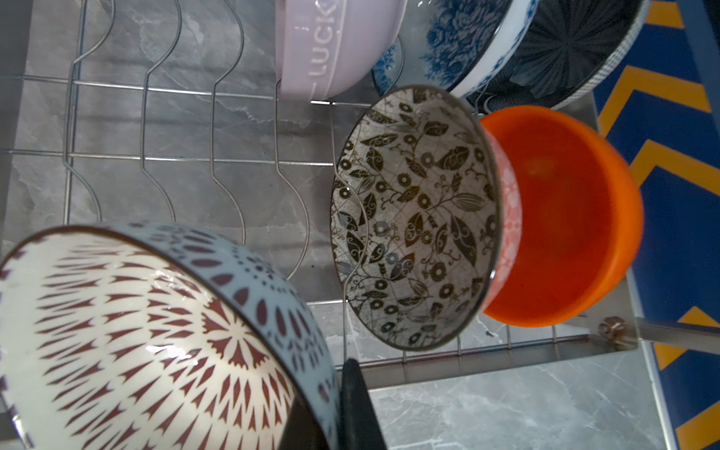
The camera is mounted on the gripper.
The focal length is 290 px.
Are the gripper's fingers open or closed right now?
They appear to be closed on the rim of a bowl.
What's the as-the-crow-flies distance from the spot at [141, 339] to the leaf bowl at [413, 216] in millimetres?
158 mm
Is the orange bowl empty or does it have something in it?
It looks empty
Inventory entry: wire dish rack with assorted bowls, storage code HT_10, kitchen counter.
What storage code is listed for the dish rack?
HT_10
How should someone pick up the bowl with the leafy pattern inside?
Hold it gently but securely by the rim and lift it clear of the wires without knocking the other bowls.
